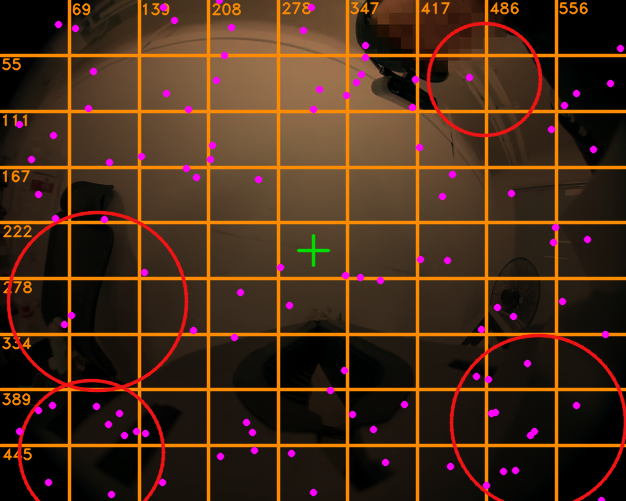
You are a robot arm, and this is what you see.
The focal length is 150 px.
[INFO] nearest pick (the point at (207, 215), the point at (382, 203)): The point at (207, 215).
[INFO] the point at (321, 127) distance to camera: 515 mm.
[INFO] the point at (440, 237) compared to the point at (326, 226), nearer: The point at (326, 226).
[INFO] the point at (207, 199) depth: 422 mm.
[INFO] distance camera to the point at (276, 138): 470 mm.
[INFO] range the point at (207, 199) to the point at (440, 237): 1205 mm.
